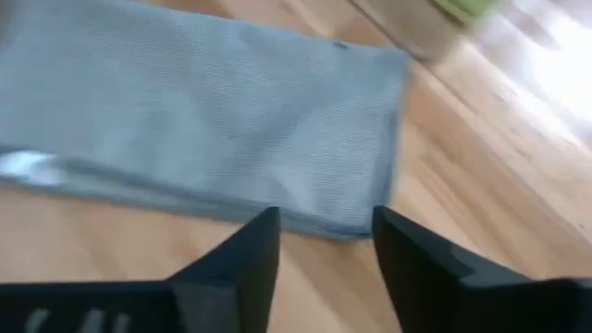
foreground pick, the surface at column 287, row 47 vs the surface at column 281, row 297: The surface at column 281, row 297.
Distance (the surface at column 281, row 297, the surface at column 342, row 15): 22.1 cm.
the surface at column 254, row 86 range from camera: 22.7 cm.
the surface at column 495, row 25 range from camera: 25.0 cm.
the surface at column 495, row 25 to the surface at column 538, row 181 dist: 13.5 cm.
